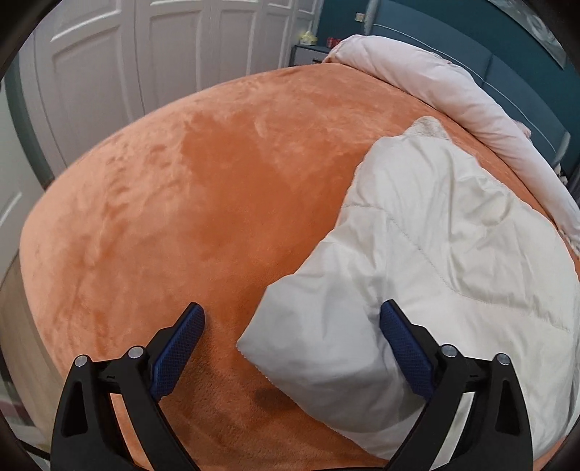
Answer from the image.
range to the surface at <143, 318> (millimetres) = 106
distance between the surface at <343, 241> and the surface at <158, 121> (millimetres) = 283
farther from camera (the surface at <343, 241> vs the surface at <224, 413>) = surface at <343, 241>
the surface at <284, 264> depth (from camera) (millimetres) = 145
